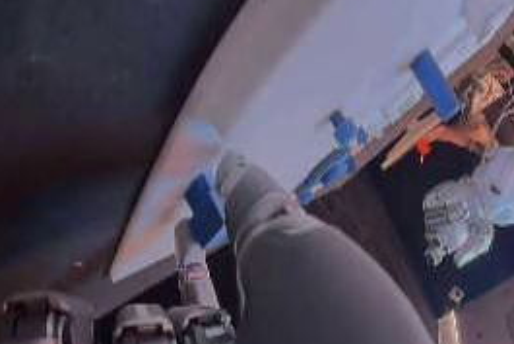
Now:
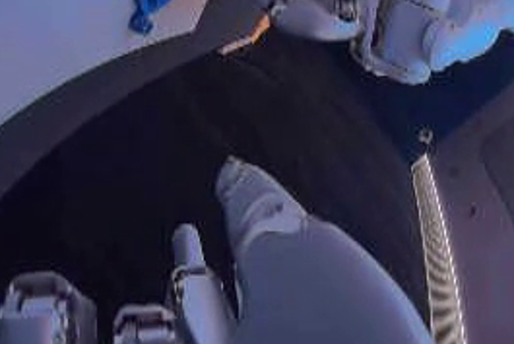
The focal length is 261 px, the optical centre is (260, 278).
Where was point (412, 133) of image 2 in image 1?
[444, 290]
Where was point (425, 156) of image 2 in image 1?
[453, 313]
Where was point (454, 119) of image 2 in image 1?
[486, 283]
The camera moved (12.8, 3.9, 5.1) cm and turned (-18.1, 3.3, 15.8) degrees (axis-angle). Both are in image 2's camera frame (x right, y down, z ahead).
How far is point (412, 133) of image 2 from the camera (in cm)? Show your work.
Same point in image 1: (444, 290)
Lens distortion: too large to triangulate
Depth ~ 245.8 cm
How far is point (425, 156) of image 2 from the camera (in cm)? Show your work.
Same point in image 1: (453, 313)
Lens distortion: too large to triangulate
Depth ~ 252.6 cm
